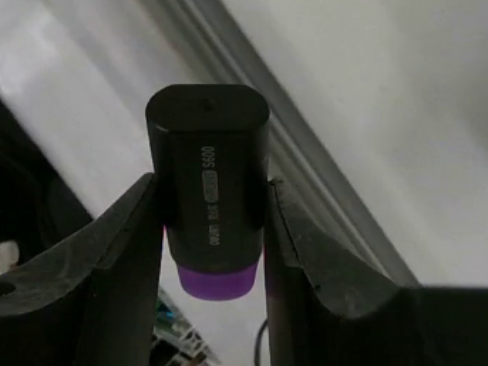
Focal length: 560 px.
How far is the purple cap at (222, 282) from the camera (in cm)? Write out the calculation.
Physical size ≈ 2.0 cm
Opposite edges: (183, 285), (254, 281)
Apparent size = √((254 - 183)² + (285 - 281)²) = 71 px
Distance from the camera = focal length · physical size / apparent size = 560 · 2.0 / 71 = 15.8 cm
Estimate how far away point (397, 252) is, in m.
0.288
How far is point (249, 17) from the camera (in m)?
0.258
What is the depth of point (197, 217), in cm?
13.5
